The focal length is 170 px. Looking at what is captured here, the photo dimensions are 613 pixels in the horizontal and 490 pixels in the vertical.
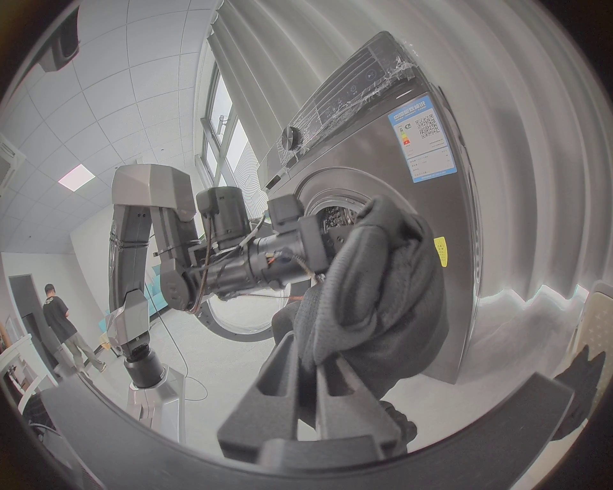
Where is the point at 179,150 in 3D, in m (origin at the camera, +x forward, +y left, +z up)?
(2.558, 2.578, 1.913)

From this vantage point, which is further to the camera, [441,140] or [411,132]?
[411,132]

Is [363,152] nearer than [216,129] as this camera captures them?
Yes

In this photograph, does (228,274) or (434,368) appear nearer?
(228,274)

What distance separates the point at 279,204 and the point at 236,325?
52.3 centimetres

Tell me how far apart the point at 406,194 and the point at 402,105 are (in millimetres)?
137

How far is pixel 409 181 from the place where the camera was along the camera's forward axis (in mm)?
222

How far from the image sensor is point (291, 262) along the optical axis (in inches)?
6.88

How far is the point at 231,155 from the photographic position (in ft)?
7.365

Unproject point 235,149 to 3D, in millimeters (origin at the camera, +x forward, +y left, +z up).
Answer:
(2075, 1030, 1373)

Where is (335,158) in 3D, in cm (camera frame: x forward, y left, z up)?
(30.7, -5.7, 17.2)

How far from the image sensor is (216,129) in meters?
2.118

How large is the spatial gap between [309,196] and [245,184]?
2323mm

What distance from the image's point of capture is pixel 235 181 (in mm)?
2612

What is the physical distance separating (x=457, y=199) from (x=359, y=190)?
0.585ft

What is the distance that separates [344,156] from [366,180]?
0.205 feet

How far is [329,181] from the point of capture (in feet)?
1.183

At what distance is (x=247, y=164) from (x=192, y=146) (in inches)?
78.91

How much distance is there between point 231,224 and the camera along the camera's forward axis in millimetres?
185

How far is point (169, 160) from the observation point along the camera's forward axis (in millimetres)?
2616

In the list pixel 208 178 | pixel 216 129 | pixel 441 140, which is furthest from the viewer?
pixel 208 178

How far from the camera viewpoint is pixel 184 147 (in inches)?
101.81

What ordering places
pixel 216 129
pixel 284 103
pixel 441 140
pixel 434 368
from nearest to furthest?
pixel 441 140 → pixel 434 368 → pixel 284 103 → pixel 216 129
